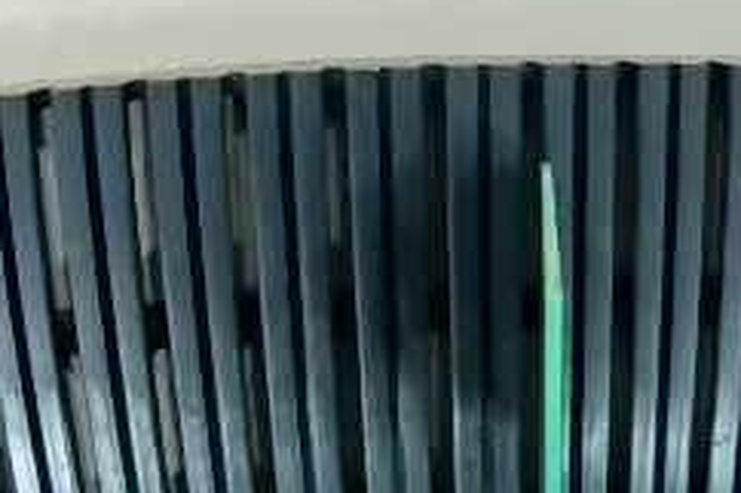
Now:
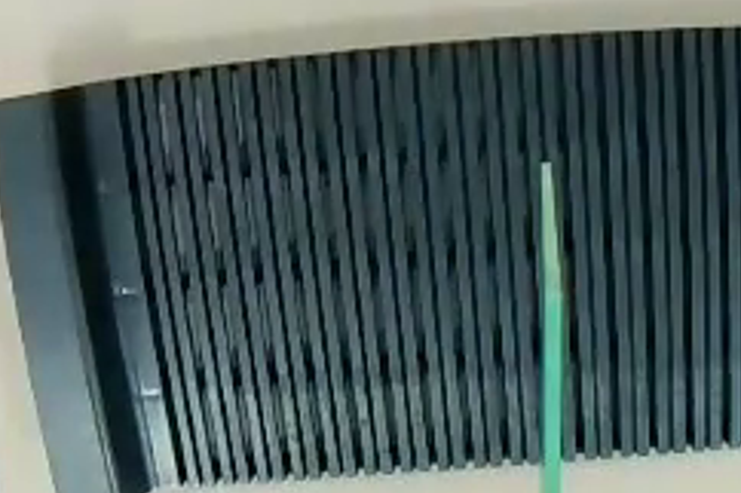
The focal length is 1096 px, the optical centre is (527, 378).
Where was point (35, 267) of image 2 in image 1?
out of view
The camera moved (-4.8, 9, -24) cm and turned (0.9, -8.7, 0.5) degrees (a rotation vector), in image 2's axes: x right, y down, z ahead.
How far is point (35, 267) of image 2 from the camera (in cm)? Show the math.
Same point in image 1: out of view, so can't triangulate
Depth by eye ≈ 41.0 cm
